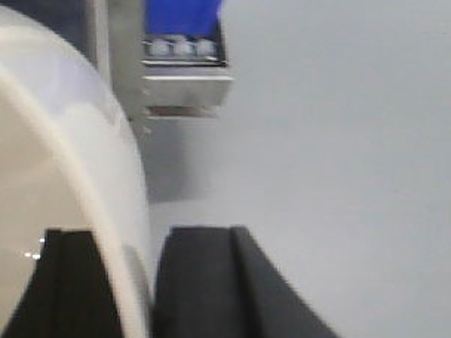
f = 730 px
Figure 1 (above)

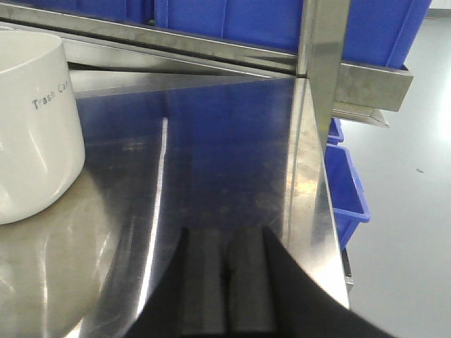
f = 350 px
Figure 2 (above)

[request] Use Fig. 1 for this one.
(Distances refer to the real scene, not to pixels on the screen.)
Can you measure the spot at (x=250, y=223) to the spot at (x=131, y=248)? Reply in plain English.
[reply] Approximately 111 centimeters.
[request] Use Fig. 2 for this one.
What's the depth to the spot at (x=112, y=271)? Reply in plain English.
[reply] Its depth is about 24 centimeters.
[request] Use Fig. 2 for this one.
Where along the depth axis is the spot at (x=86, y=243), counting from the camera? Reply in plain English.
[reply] 26 centimeters, roughly.
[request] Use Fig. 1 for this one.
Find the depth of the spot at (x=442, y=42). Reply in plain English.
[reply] 146 centimeters, roughly.
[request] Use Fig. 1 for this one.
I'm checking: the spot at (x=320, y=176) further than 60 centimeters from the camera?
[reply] Yes.
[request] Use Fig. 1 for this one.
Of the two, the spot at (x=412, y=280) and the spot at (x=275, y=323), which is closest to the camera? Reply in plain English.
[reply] Going with the spot at (x=275, y=323).
